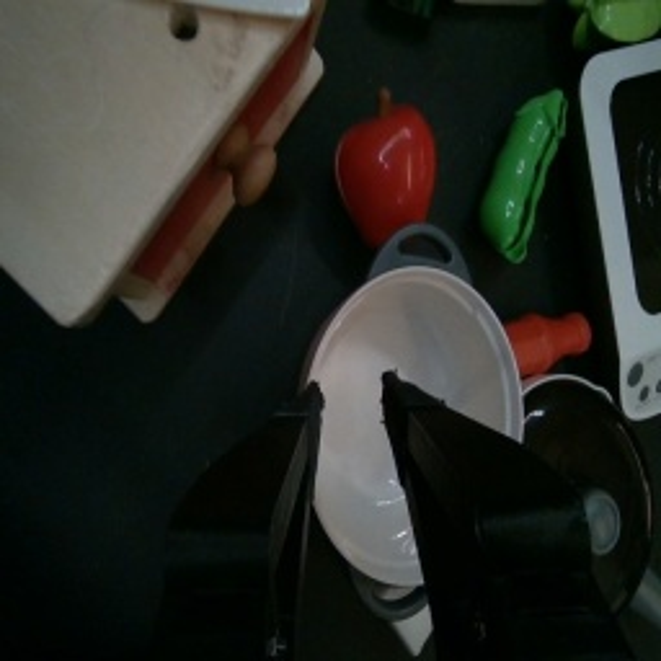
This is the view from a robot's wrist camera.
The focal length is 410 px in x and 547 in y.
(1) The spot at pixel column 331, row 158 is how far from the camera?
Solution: 24.8 centimetres
